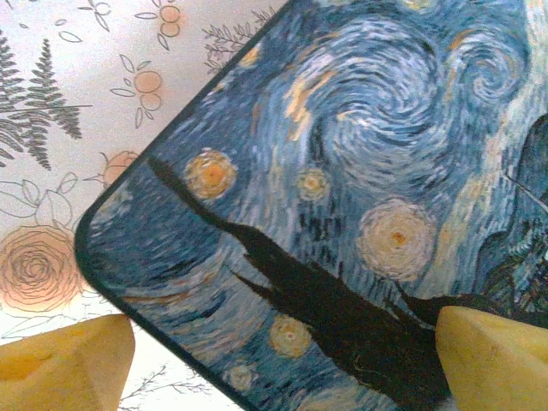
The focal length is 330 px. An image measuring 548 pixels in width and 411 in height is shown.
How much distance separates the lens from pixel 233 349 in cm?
8.7

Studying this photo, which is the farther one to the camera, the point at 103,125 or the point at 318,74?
the point at 103,125

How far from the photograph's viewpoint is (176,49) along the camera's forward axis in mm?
165

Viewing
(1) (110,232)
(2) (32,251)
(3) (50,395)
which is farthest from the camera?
(2) (32,251)

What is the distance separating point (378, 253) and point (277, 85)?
2.16 inches

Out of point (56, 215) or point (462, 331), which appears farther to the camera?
point (56, 215)

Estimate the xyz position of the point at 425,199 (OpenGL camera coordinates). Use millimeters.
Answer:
(43, 2, -97)

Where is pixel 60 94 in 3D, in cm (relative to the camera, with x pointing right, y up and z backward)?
(-10.2, 5.2, -15.5)

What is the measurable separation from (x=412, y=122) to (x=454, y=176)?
20 mm

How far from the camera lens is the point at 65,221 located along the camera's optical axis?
151 millimetres

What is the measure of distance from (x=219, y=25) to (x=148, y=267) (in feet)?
0.450

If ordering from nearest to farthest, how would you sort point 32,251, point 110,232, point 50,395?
point 50,395, point 110,232, point 32,251

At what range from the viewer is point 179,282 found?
0.280 feet

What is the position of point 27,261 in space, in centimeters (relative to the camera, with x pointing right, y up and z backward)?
(-11.1, -2.5, -14.7)

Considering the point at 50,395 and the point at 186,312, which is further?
the point at 186,312

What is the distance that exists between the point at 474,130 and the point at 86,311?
0.554 feet

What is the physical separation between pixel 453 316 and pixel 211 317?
2.37 inches

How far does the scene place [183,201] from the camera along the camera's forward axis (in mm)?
86

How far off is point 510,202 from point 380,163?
0.043 metres

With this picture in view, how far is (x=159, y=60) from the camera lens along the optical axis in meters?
0.163

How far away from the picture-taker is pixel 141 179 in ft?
0.279

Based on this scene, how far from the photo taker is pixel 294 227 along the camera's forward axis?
0.091m

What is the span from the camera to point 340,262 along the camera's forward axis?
0.303ft
